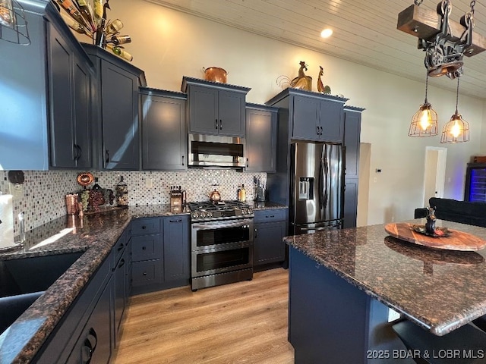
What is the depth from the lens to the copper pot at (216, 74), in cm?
288.3
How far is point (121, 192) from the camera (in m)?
2.709
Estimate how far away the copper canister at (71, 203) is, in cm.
217.4
